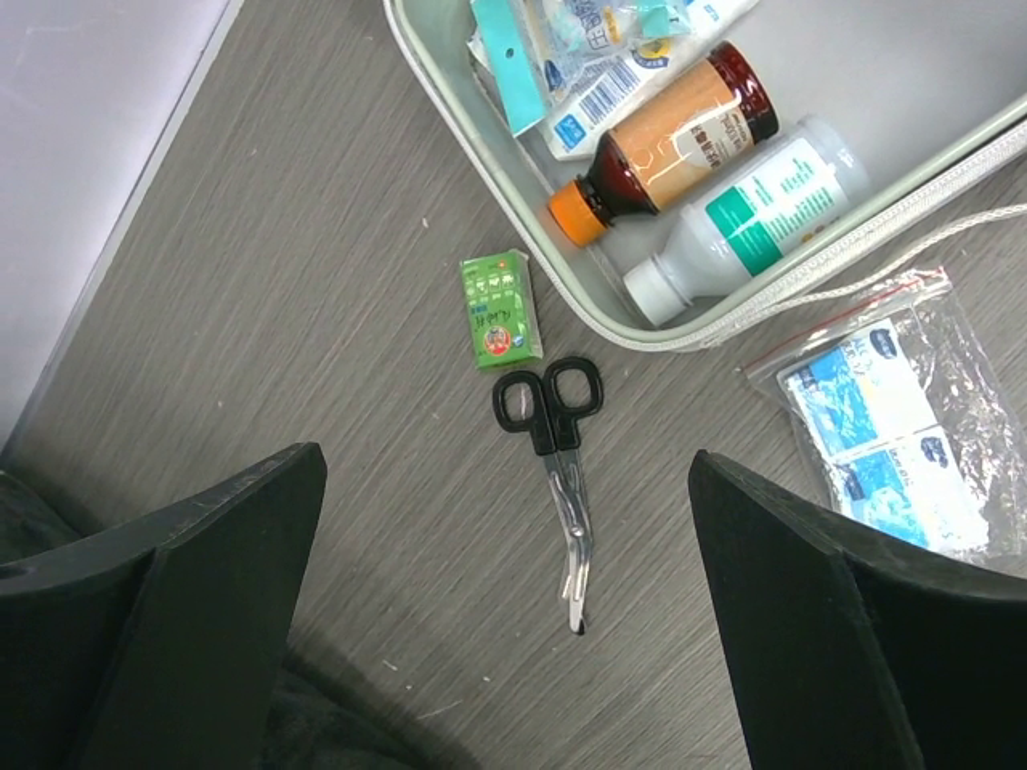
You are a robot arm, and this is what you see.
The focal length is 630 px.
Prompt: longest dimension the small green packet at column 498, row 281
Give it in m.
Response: 0.057 m.

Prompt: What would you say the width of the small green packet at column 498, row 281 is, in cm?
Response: 3.4 cm.

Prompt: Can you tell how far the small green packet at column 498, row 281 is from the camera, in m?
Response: 0.329 m.

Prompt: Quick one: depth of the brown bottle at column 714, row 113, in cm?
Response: 25.2 cm.

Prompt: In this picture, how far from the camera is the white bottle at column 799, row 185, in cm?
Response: 23.9 cm.

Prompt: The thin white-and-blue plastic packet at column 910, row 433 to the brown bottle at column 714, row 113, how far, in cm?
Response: 15.8 cm.

